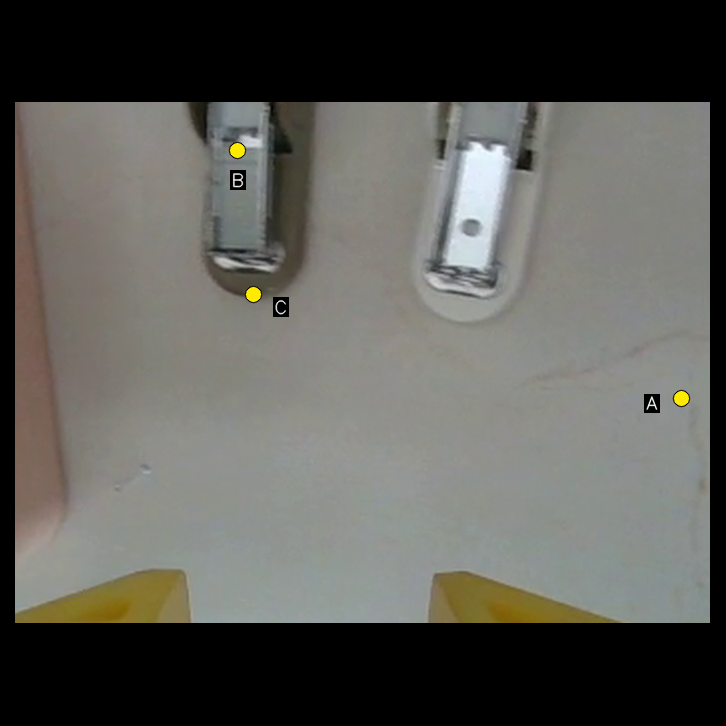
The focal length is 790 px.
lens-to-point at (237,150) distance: 0.20 meters
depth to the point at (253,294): 0.21 meters
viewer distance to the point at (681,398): 0.19 meters
